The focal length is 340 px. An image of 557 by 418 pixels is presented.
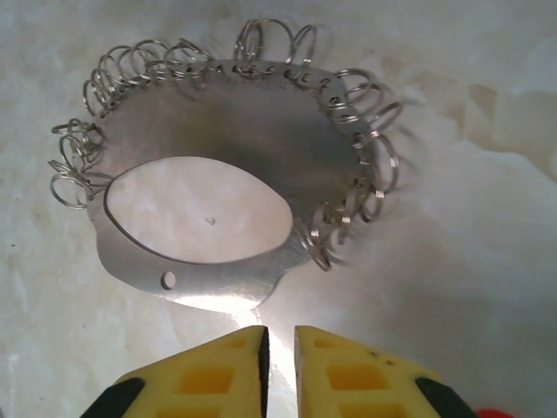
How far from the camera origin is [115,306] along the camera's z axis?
0.177 m

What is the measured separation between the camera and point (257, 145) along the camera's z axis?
0.157 metres

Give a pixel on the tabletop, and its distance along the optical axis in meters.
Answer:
[470, 226], 0.116 meters

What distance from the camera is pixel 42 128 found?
0.229 meters

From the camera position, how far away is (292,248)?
5.58 inches

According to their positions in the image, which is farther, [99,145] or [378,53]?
[99,145]

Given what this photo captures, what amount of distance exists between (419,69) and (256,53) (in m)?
0.076

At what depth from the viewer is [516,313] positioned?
10.7cm

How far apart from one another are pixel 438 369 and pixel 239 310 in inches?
3.10

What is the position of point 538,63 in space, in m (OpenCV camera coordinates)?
(0.089, -0.051, 0.116)

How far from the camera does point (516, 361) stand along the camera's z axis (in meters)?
0.105

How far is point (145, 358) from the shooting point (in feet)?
0.537

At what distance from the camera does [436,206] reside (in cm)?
12.2

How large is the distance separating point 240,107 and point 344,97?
5.0 cm

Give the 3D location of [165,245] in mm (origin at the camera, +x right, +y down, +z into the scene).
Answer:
(-56, 16, 170)

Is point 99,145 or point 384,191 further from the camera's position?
point 99,145

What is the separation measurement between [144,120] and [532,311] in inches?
7.61
